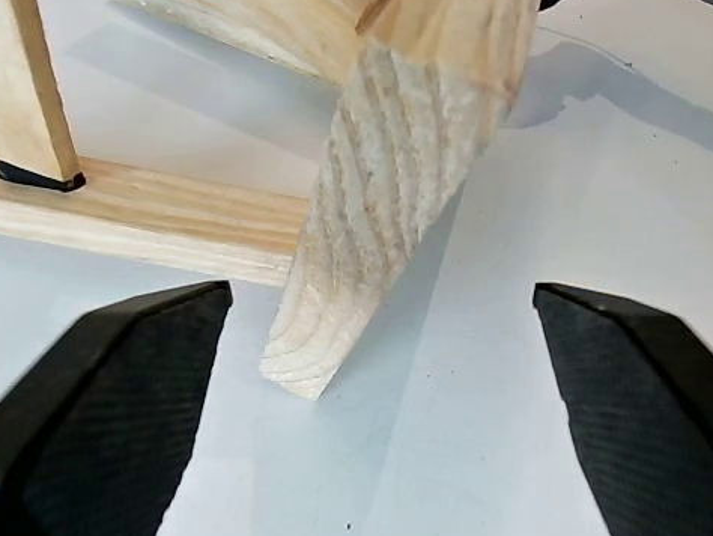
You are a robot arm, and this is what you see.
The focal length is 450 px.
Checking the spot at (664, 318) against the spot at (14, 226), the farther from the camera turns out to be the spot at (14, 226).
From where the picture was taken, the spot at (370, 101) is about 0.080 m away.
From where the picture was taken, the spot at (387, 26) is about 0.079 m away.
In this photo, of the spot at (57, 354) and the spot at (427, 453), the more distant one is the spot at (427, 453).
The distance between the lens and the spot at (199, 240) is 0.178 m.
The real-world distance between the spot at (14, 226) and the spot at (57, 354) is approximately 0.146 m.
